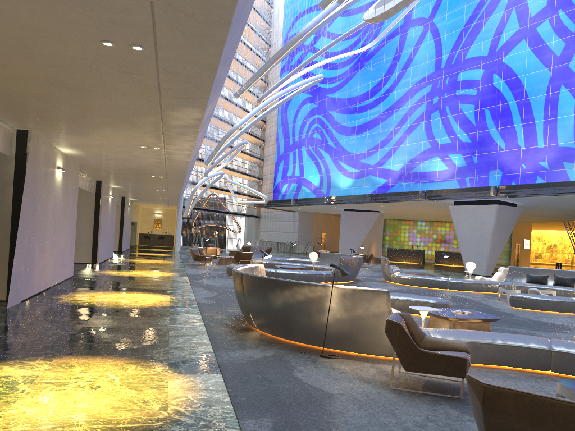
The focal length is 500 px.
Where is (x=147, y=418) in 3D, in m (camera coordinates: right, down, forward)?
(-1.21, 1.60, 4.29)

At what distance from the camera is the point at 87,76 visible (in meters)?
6.14

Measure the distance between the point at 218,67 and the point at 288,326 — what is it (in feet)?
12.6

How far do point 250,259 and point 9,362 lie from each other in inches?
677

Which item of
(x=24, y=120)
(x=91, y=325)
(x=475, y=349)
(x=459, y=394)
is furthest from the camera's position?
(x=24, y=120)

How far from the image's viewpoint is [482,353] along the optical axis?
6719 mm

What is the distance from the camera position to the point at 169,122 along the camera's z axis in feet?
28.0

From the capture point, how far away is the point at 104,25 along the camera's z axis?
4.54 metres

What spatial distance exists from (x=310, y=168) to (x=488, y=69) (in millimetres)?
18184

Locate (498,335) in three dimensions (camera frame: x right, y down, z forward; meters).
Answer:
(2.93, 1.43, 6.91)

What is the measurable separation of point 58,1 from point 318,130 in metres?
38.9

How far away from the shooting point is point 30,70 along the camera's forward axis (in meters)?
6.02

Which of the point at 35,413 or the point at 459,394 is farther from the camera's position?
the point at 459,394

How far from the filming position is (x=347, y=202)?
35492 millimetres

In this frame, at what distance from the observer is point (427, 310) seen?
25.3 ft

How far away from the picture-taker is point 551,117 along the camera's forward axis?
24.3 metres

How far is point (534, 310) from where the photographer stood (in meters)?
13.4

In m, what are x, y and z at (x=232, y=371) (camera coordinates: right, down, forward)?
(-0.65, 1.63, 5.86)

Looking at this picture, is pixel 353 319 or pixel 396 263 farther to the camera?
pixel 396 263

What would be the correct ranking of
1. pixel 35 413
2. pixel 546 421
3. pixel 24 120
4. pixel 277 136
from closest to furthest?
pixel 546 421 < pixel 35 413 < pixel 24 120 < pixel 277 136

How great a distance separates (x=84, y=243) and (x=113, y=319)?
42.2ft

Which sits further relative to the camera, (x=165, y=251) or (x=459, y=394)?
(x=165, y=251)

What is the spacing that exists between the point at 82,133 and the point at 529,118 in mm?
22744
